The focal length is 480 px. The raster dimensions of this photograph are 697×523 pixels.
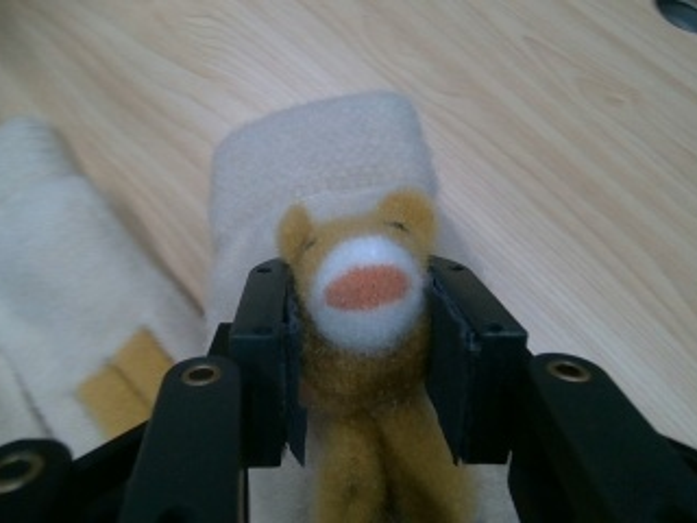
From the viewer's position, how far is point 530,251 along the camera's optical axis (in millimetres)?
229

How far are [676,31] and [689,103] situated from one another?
0.05 m

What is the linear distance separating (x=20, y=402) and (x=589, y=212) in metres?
0.27

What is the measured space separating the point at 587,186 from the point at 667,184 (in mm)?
41

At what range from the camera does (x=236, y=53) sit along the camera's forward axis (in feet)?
0.86

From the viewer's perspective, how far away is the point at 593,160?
0.823 ft

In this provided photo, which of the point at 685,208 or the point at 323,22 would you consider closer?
the point at 685,208

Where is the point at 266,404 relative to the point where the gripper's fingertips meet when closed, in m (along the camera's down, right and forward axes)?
(0.015, -0.013, -0.041)

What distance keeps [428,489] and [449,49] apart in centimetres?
25.5

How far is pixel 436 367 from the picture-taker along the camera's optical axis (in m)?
0.08

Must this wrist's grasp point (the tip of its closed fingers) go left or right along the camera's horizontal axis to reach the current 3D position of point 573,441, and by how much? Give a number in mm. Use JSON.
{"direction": "right", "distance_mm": 24}

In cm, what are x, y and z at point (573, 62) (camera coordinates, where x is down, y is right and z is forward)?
(-11.3, 12.6, 27.5)

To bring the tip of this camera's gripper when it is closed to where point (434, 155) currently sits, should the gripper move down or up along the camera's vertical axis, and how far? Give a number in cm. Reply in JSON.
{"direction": "up", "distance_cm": 6.0}

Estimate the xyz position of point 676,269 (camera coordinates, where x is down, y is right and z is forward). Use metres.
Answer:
(0.004, 0.152, 0.231)

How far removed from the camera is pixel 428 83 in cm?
26.3

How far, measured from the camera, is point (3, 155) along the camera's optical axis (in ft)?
0.68

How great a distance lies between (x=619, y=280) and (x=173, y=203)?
0.21 meters

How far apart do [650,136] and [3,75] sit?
0.35 m

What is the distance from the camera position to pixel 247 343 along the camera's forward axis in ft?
0.23

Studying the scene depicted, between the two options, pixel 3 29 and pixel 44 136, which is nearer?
pixel 44 136

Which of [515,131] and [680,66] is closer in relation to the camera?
[515,131]

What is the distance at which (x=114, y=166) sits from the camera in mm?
229

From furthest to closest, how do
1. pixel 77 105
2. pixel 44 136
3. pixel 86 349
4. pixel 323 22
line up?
pixel 323 22, pixel 77 105, pixel 44 136, pixel 86 349

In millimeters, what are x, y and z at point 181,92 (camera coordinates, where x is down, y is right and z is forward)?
(-91, -90, 249)

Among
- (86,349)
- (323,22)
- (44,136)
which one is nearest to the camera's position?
(86,349)

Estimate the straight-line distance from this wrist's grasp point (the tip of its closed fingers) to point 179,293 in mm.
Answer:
115

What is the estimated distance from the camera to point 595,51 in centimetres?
28.0
